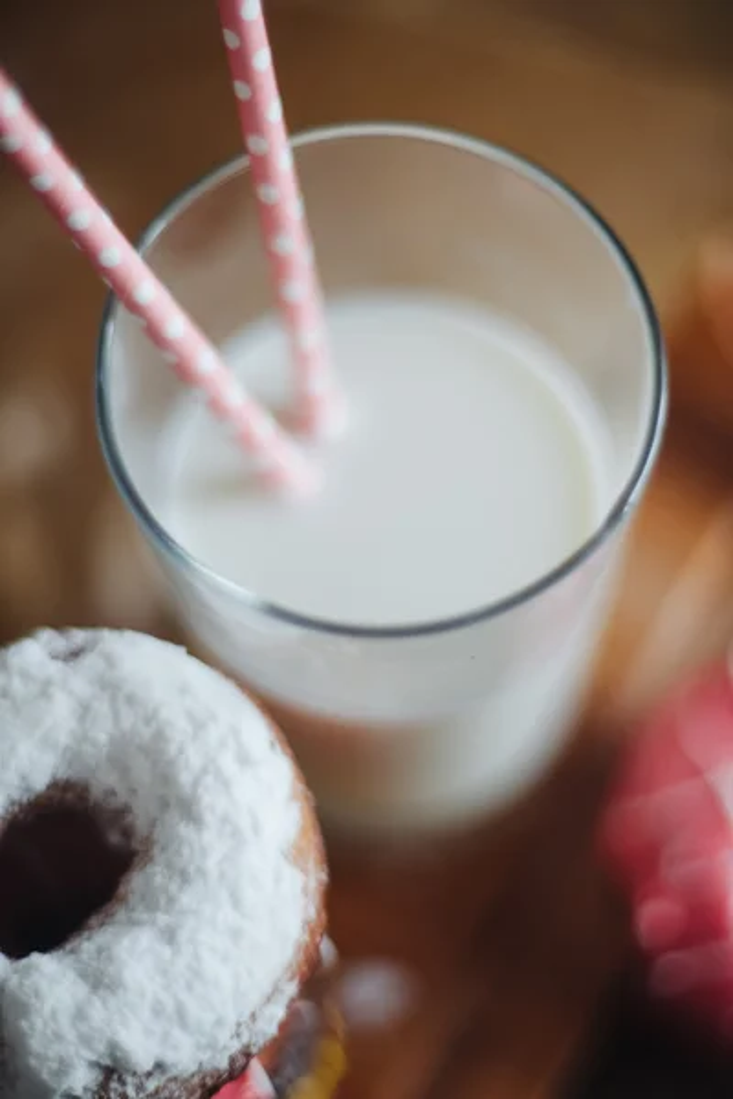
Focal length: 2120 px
Q1. What does the glass of milk at (416, 477) measure across? Roughly is fine. Use a full sentence.
A1. The glass of milk at (416, 477) has a width of 86 millimeters.

Q2. Width of the glass rim at (492, 607) please. Roughly is fine. Use a full sentence.
A2. A gripper closing on the glass rim at (492, 607) needs an opening of about 81 millimeters.

Q3. Which is at less depth: the glass of milk at (416, 477) or the glass rim at (492, 607)? Use a full sentence.
A3. Between the glass rim at (492, 607) and the glass of milk at (416, 477), the nearer to the camera turns out to be the glass rim.

Q4. How far is it from the glass of milk at (416, 477) over to the glass rim at (492, 607)? Roughly is fine. Use a full sentence.
A4. Measured point to point, the glass of milk at (416, 477) and the glass rim at (492, 607) are 51 millimeters apart.

